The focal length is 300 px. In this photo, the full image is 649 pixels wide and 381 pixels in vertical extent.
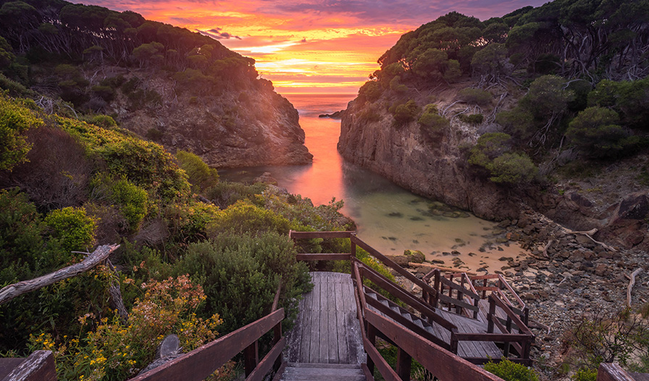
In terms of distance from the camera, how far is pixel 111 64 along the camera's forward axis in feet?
118

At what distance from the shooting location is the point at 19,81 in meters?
26.7

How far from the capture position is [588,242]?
52.7ft

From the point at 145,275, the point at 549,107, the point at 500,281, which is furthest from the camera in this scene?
the point at 549,107

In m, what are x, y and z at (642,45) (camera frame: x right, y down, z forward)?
(24.27, -11.10, 22.70)

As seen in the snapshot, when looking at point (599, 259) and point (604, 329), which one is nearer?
point (604, 329)

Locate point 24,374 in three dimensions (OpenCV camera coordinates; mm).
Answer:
(-1066, 654, 1088)

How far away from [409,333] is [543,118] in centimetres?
2585

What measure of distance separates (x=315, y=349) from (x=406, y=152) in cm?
2626

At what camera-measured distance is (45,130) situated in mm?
6944

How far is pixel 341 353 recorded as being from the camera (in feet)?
15.9

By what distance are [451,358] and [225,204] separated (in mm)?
14193

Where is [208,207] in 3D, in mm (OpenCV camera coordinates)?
(-3782, 542, 9858)

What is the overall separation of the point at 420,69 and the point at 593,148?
55.1 feet

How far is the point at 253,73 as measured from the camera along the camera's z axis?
141 ft

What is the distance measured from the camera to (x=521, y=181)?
20428 mm

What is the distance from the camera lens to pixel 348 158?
42.0m

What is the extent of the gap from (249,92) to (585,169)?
3717 cm

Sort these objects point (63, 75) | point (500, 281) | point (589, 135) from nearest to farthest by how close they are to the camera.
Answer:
1. point (500, 281)
2. point (589, 135)
3. point (63, 75)

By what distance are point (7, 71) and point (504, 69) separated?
4500cm

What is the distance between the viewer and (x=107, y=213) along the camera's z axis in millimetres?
6584

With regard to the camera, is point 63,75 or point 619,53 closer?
point 619,53

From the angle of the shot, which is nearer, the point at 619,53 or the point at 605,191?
the point at 605,191
